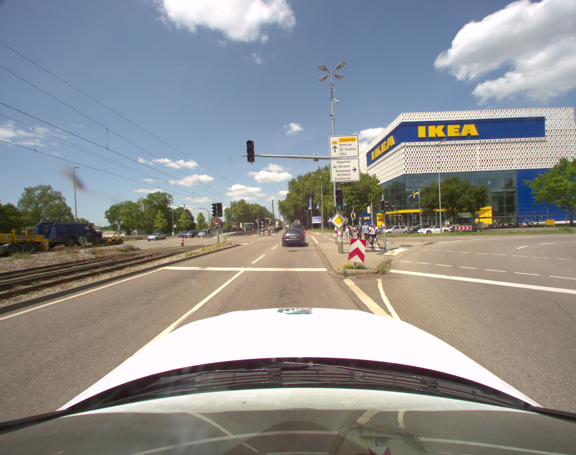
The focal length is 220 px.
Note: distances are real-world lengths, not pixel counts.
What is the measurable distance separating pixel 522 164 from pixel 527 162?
1.66 metres

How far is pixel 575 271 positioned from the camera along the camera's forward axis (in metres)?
7.25

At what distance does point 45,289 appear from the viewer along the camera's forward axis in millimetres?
6416

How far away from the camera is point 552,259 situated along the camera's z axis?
9.82 m

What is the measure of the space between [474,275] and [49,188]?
83568 mm

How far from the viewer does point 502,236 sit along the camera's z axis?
83.0 ft

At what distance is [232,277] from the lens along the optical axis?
6.59 metres

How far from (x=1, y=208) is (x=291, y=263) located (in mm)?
70939

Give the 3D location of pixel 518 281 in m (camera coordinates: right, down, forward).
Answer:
(6.22, 1.50, 5.92)

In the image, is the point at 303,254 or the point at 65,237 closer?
the point at 303,254

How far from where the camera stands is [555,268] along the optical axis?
7844mm

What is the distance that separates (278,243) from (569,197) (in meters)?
60.9

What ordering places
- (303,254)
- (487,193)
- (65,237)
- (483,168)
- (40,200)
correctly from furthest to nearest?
(483,168) → (40,200) → (487,193) → (65,237) → (303,254)

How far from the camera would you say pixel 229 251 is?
1372cm

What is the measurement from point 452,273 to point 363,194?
46175 millimetres

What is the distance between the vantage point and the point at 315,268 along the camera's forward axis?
7.84 m

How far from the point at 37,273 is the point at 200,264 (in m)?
6.44

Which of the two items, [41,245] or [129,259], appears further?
[41,245]

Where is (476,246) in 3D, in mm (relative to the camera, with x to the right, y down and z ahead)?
(13638, 1460, 15949)

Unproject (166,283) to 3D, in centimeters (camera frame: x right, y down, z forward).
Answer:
(-352, 158, 604)

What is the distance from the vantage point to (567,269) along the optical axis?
7.46m

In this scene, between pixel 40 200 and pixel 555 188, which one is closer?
pixel 555 188

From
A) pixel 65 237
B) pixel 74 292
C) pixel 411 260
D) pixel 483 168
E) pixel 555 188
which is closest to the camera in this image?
pixel 74 292
